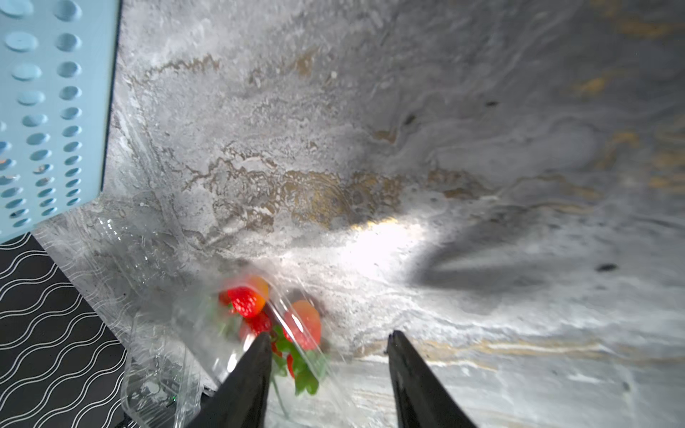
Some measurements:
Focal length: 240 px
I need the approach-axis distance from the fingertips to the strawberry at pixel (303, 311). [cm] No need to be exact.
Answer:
5 centimetres
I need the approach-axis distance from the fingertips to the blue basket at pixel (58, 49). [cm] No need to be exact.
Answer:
7 centimetres
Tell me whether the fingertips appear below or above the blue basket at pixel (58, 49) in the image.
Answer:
Below
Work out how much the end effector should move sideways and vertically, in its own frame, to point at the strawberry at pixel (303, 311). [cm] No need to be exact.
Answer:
2 centimetres to the left, then 4 centimetres down
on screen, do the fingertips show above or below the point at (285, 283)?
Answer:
Below
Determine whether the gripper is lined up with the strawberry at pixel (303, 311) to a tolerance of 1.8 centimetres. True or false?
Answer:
False
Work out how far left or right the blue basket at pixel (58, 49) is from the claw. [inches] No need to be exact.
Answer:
5 inches to the left
